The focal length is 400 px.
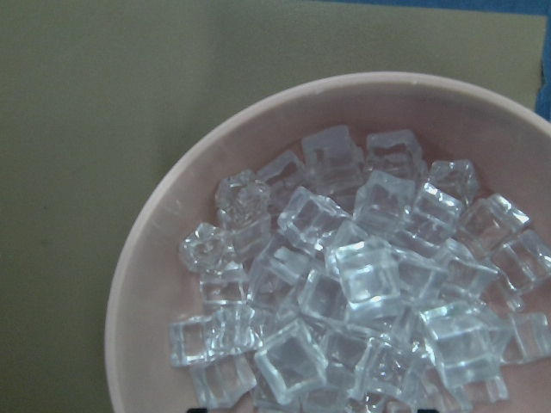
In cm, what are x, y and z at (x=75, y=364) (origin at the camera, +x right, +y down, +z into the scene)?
(-12.7, 10.1, 25.1)

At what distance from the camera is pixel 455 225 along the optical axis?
17.9cm

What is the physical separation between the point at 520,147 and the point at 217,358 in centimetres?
15.8

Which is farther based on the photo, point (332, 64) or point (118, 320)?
point (332, 64)

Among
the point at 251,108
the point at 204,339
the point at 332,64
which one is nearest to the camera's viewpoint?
the point at 251,108

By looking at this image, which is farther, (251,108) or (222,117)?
(222,117)

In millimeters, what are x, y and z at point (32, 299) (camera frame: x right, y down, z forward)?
(-152, 59, 247)

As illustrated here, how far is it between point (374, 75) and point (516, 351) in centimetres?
14.6

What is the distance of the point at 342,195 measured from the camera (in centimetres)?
18.3

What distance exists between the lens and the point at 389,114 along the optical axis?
0.540 feet

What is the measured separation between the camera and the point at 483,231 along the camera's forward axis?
0.180 metres

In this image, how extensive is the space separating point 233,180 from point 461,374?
12.4 cm

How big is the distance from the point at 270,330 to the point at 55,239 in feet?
0.488

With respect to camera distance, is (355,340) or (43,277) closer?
(355,340)

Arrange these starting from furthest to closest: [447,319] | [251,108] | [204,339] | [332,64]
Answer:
[332,64] > [204,339] > [447,319] > [251,108]

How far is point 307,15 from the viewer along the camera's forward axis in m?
0.224

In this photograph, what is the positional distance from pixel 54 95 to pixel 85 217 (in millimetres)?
73

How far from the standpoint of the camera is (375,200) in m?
0.176

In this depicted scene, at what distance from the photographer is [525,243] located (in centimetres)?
18.0

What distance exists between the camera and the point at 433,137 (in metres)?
0.178

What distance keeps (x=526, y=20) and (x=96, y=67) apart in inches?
9.66

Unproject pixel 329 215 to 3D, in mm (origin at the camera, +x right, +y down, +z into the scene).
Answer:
(24, 5, 180)

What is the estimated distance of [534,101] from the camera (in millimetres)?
226
